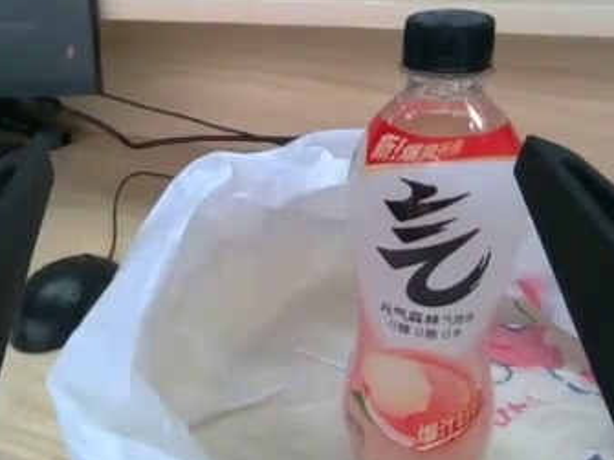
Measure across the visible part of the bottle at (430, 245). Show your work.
True size ≈ 5.5 cm
Endpoints: (359, 244), (518, 247)
Size in pixels = √((518 − 359)² + (247 − 244)²) = 159 px
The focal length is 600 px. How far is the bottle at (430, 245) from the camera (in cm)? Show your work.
Distance from the camera = focal length × true size / size in pixels = 600 × 5.5 / 159 = 20.8 cm
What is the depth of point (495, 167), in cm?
19.5
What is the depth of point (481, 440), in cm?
25.8
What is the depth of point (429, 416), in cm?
24.4
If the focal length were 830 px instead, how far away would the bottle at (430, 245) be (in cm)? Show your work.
Distance from the camera = focal length × true size / size in pixels = 830 × 5.5 / 159 = 28.7 cm
